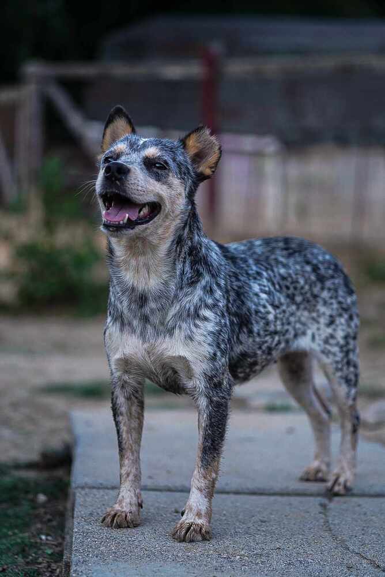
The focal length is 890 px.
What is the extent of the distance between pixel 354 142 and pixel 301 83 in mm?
1082

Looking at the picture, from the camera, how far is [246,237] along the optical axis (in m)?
12.5

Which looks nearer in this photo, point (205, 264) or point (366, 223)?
point (205, 264)

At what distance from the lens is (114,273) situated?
410cm

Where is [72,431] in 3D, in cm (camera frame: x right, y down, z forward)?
(-77, 93, 572)

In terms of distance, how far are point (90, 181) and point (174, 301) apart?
785mm

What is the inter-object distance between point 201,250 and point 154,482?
4.39 feet

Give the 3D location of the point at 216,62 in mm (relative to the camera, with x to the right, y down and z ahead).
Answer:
(311, -2866, 11250)

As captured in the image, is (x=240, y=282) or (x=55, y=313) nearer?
(x=240, y=282)

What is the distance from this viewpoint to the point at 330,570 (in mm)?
3596

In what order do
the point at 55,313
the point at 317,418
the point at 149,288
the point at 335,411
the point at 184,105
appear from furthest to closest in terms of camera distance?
the point at 184,105
the point at 55,313
the point at 335,411
the point at 317,418
the point at 149,288

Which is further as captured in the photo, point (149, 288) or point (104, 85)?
point (104, 85)

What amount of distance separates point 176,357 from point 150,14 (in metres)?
18.6

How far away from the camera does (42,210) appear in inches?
405

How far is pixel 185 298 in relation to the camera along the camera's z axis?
4.02 m

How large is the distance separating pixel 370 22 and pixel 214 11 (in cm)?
397

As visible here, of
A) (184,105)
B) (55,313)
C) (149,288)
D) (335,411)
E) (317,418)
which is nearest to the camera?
(149,288)

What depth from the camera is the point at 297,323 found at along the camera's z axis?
4.79m

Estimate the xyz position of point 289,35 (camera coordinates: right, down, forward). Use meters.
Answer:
(1.86, -4.86, 17.03)

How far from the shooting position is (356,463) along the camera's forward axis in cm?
527

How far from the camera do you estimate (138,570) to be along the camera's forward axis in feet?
11.5

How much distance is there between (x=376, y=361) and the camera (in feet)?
28.4

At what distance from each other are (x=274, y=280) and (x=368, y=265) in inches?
274
